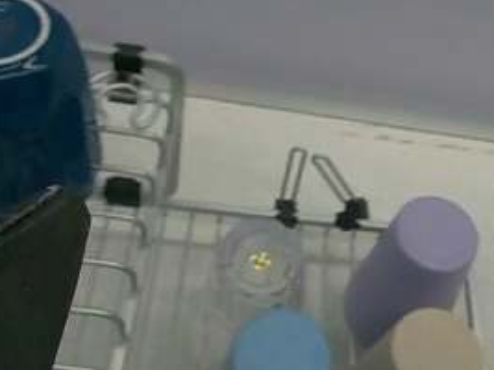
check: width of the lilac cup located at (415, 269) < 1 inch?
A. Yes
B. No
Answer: B
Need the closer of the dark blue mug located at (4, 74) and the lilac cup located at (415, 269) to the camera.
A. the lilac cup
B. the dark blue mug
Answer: B
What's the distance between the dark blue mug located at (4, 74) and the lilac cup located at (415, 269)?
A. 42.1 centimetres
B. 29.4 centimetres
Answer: B
